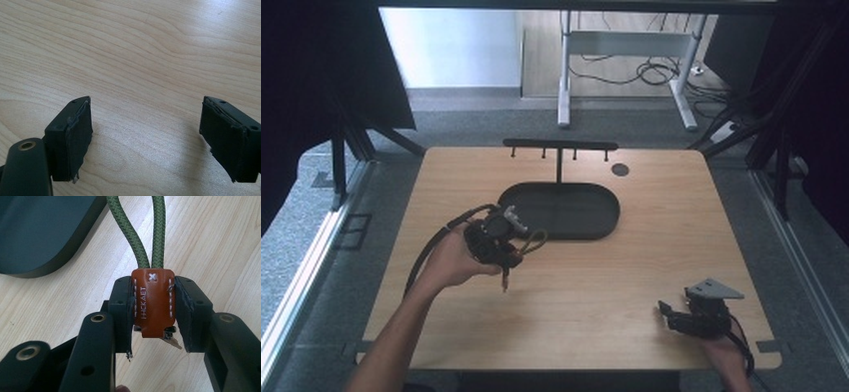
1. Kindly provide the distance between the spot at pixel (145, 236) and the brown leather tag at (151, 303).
151 millimetres
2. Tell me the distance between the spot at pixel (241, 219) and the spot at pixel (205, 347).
209 millimetres
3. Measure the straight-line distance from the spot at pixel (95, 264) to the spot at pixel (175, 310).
155 millimetres
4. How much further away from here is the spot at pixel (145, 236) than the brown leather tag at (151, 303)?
128 millimetres
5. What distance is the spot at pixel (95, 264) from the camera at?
230 millimetres
